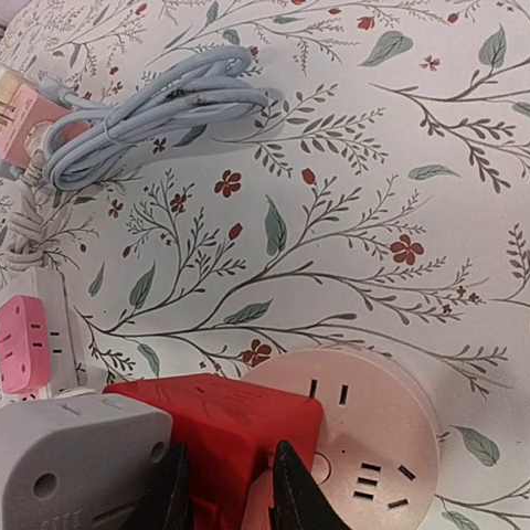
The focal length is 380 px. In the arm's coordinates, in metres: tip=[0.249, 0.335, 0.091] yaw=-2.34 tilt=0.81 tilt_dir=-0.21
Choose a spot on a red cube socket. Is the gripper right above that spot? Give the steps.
Red cube socket: pixel (232, 422)
Going straight down, the gripper lands at: (230, 457)
Error right in the image ≈ 0.002 m
Error up in the image ≈ 0.011 m
Image right, in the arm's axes = (cos(yaw), sin(yaw)) = (cos(-2.34), sin(-2.34)) = (-0.696, -0.718)
Image up, in the arm's axes = (-sin(yaw), cos(yaw)) = (0.718, -0.696)
Move = error right * image right + error up * image up = 0.002 * (-0.696, -0.718) + 0.011 * (0.718, -0.696) = (0.007, -0.009) m
New position = tip + move = (0.249, 0.335) + (0.007, -0.009) = (0.256, 0.326) m
Distance to move = sqrt(0.007^2 + (-0.009)^2) = 0.011 m
Lined up (within 0.02 m)? 0.011 < 0.02, so yes
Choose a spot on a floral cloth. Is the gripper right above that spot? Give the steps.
Floral cloth: pixel (390, 212)
Going straight down, the gripper lands at: (230, 457)
Error right in the image ≈ 0.041 m
Error up in the image ≈ 0.088 m
Image right, in the arm's axes = (cos(yaw), sin(yaw)) = (cos(-2.34), sin(-2.34)) = (-0.696, -0.718)
Image up, in the arm's axes = (-sin(yaw), cos(yaw)) = (0.718, -0.696)
Move = error right * image right + error up * image up = 0.041 * (-0.696, -0.718) + 0.088 * (0.718, -0.696) = (0.035, -0.091) m
New position = tip + move = (0.249, 0.335) + (0.035, -0.091) = (0.284, 0.244) m
Distance to move = sqrt(0.035^2 + (-0.091)^2) = 0.097 m
Lined up (within 0.02 m)? 0.097 >= 0.02, so no
